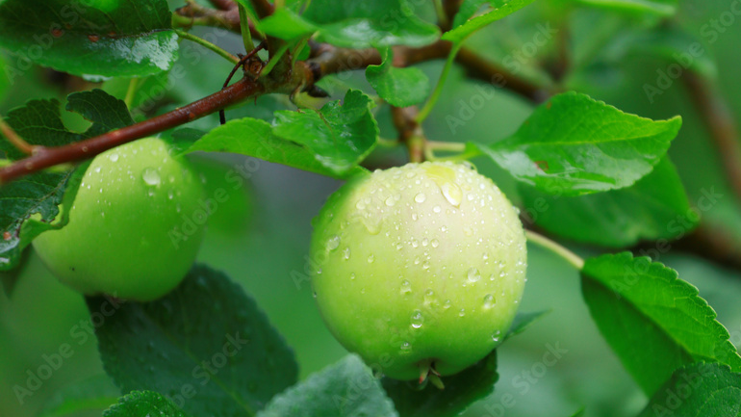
Query: Distance of the leaf with water drops near (197, 350) from the lens?
Result: 0.303m
Query: i need the depth for the green leaf near (674, 412)
Result: 0.270m
Query: Along the viewing direction, how far away is the surface at (136, 247)?
Result: 0.281m
Query: Camera distance of the green apple near (419, 268)?
Result: 0.257m
